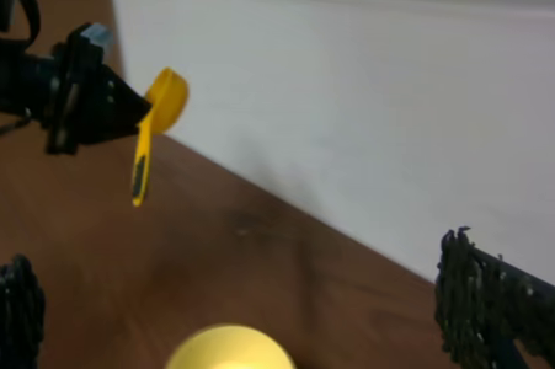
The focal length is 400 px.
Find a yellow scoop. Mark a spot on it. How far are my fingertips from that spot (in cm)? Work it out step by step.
Where the fingertips would meet: pixel (226, 292), depth ~ 9.5 cm
Yellow scoop: pixel (227, 346), depth ~ 40.4 cm
Ahead = object depth - fingertip depth = 40.4 - 9.5 = 30.9 cm
Right of the fingertips ~ 0.0 cm
Down from the fingertips ~ 16.9 cm
Total distance = sqrt(ahead**2 + right**2 + down**2) = sqrt(30.9**2 + 0.0**2 + 16.9**2) = 35.2 cm
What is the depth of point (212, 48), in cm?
74.6
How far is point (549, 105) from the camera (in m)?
0.396
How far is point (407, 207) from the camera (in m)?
0.547
